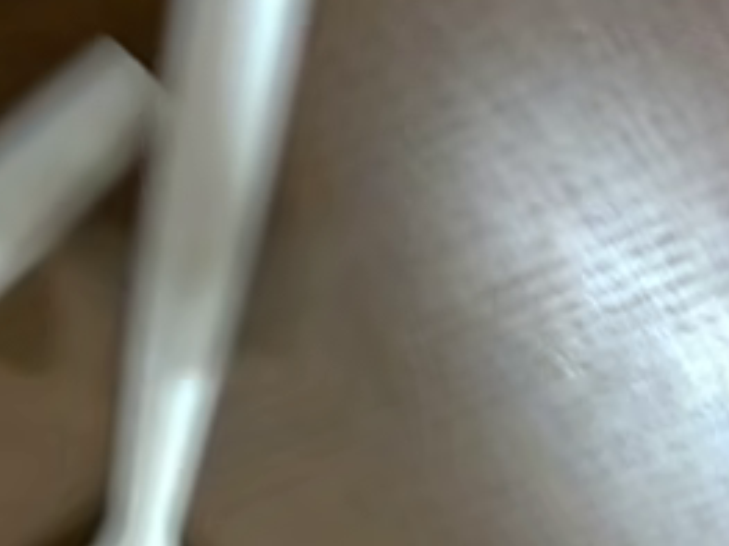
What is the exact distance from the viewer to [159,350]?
11.3 cm

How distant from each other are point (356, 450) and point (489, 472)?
19 millimetres

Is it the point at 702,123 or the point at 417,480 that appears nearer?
the point at 702,123

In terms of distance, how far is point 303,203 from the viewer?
106mm

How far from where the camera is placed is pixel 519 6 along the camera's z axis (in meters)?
0.10

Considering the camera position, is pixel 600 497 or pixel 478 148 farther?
pixel 600 497

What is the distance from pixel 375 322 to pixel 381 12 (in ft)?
0.12

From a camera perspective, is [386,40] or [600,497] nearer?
[386,40]

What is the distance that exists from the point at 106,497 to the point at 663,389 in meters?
0.08

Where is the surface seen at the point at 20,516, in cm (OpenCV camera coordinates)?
(-5.0, 3.6, 12.4)

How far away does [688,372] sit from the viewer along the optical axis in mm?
124

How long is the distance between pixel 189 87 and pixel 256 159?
11 millimetres

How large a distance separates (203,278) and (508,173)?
38 millimetres

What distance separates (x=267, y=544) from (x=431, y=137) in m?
0.07

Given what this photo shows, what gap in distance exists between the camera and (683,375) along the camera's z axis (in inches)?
4.88

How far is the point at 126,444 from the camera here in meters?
0.12

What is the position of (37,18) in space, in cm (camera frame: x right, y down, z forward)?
(-3.4, -2.7, 9.3)

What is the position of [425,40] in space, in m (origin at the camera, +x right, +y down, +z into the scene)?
(0.006, -0.024, 0.099)

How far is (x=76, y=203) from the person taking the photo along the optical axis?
0.10 m

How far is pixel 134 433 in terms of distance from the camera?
0.391ft

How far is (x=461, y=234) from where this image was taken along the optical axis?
110 millimetres
